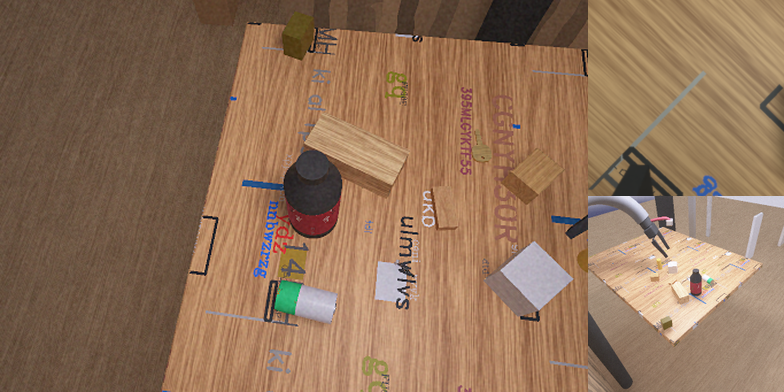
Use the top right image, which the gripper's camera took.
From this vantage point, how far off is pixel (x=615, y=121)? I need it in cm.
26.0
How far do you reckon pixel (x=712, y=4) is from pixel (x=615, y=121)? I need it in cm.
9.5
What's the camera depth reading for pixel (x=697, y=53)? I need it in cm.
25.6
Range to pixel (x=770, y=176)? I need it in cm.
24.6
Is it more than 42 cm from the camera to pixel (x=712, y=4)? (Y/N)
N.
